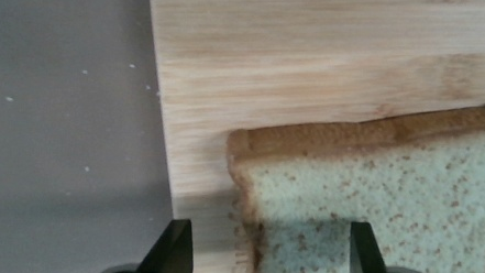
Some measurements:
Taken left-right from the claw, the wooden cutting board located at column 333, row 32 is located 2.2 cm right.
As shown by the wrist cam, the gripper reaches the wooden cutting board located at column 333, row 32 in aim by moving up.
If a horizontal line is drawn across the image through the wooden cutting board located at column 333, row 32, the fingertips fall below it.
